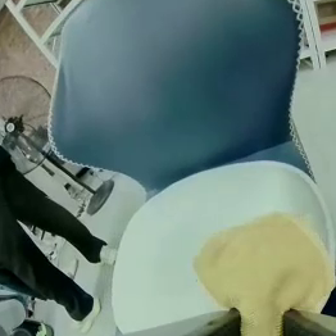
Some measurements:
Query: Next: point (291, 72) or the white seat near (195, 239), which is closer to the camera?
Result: point (291, 72)
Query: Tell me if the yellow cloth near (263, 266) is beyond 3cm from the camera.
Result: yes
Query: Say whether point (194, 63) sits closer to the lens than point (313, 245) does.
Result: no
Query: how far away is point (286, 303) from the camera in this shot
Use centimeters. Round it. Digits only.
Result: 7
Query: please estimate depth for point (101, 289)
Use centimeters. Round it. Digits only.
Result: 119
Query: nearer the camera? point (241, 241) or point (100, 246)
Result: point (241, 241)
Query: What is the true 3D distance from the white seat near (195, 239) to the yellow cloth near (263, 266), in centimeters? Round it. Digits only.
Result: 23
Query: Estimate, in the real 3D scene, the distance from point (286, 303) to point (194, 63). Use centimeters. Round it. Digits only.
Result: 30
